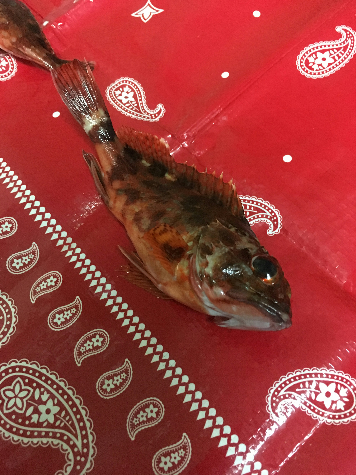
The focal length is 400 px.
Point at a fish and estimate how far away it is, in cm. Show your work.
Location: (177, 219)
Edges: (51, 71), (272, 329)
Size in pixels = sqrt((272 - 51)**2 + (329 - 71)**2) = 340 px
Actual size ~ 17.5 cm
Depth = focal length * actual size / size in pixels = 400 * 17.5 / 340 = 20.6 cm
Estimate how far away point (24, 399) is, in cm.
20.3
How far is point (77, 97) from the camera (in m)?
0.250
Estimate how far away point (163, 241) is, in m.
0.201
